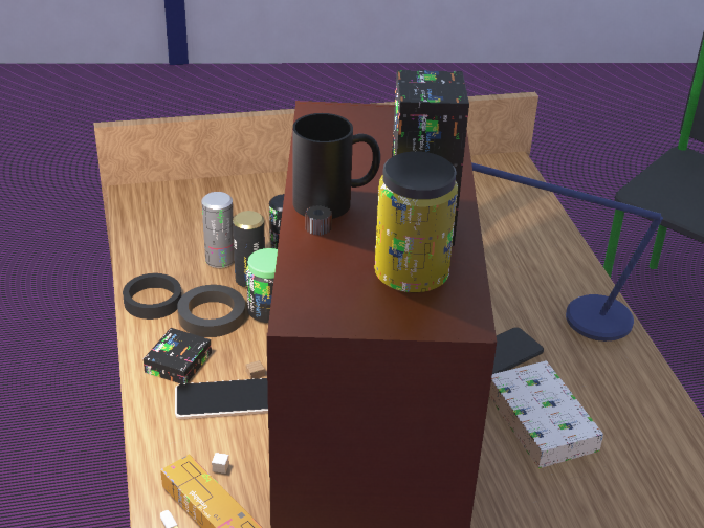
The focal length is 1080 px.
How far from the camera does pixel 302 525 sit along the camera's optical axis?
1.305 metres

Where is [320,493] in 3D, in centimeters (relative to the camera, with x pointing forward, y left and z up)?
(127.1, 3.8, -27.0)

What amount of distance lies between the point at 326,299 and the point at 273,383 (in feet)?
0.354

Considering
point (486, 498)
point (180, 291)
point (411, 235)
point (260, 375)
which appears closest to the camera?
point (411, 235)

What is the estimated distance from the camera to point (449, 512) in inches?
50.74

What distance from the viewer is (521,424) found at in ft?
5.236

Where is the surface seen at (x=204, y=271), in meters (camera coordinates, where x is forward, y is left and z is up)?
(1.930, 0.261, -0.014)

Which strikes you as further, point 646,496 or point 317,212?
point 646,496

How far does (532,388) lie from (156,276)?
2.217ft

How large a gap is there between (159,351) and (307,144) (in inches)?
23.29

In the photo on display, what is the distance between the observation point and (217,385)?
1683mm

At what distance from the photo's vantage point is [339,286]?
120.2 centimetres

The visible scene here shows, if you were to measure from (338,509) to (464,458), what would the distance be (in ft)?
0.556

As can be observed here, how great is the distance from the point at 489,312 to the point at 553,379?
54.0 cm

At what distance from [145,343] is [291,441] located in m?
0.616

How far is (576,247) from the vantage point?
2.026 m

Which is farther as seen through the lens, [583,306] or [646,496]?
[583,306]

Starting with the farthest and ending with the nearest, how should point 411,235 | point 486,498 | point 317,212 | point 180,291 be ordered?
point 180,291
point 486,498
point 317,212
point 411,235

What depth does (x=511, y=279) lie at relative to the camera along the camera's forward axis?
1.940 meters

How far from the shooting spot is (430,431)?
1.208 metres

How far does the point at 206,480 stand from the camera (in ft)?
4.892

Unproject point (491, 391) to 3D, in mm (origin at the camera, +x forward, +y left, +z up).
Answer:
(1674, -218, -198)

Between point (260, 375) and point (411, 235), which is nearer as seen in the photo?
point (411, 235)
